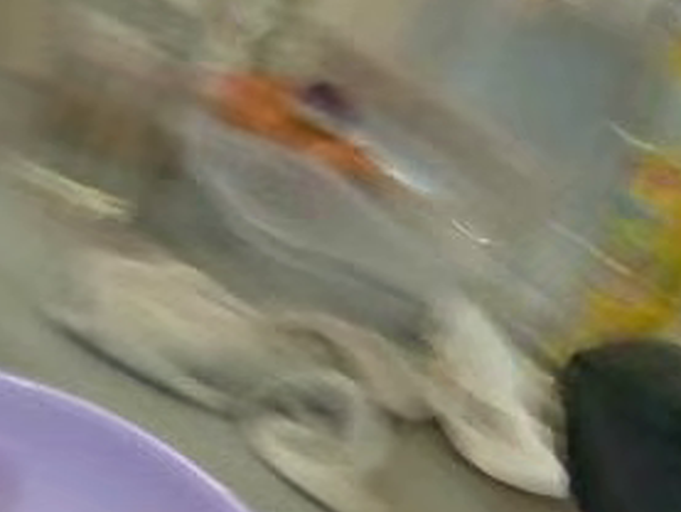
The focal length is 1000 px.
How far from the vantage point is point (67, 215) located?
471 mm

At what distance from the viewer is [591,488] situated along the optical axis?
0.10 m

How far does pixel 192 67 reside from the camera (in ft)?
1.50

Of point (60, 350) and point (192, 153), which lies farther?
point (192, 153)

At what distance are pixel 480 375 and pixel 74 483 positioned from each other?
1.047 ft

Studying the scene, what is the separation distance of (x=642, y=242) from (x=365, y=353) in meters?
0.20

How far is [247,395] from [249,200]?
0.378 ft

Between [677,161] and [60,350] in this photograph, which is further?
[677,161]

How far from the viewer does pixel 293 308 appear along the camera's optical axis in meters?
0.44

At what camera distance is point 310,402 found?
0.38m

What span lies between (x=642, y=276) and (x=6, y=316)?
1.140 ft

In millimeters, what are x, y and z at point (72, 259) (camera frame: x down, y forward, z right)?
(1, 433, -120)

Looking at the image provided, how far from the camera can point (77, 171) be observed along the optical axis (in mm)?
469

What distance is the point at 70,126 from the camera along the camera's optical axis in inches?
18.36

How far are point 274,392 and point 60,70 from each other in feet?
0.65

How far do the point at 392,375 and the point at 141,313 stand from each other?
0.12m

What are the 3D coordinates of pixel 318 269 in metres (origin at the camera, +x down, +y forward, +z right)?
(0.006, 0.438, -0.011)

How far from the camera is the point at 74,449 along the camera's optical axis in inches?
8.59

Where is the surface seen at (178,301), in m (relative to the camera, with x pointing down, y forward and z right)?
(0.018, 0.393, -0.065)

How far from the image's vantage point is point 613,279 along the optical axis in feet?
1.87
